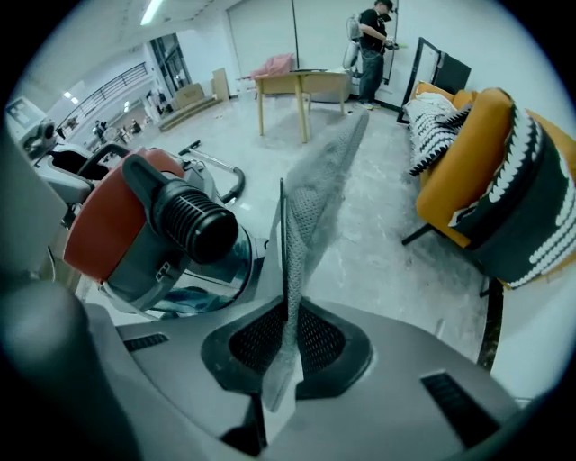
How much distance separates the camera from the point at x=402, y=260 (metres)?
Estimated at 0.410 metres.
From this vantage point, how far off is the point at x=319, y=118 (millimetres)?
It's about 1102 millimetres away.
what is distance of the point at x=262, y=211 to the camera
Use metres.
It's about 0.579 metres away.
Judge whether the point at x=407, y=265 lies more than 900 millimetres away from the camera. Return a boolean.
False
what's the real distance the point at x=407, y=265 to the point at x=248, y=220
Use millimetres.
About 648 millimetres, straight-line.
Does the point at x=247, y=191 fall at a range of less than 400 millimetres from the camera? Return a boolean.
False
